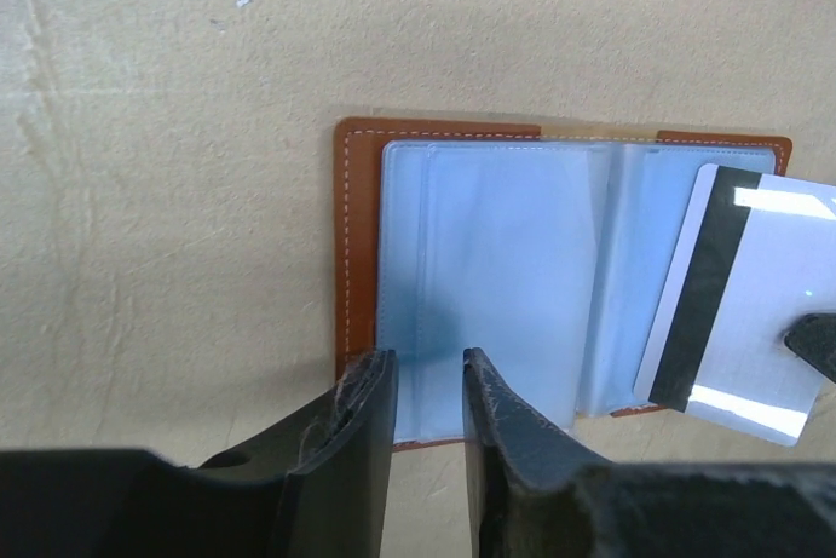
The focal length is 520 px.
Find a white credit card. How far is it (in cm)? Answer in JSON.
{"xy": [780, 236], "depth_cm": 16.2}
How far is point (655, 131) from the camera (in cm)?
16.7
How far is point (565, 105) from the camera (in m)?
0.154
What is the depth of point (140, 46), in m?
0.115
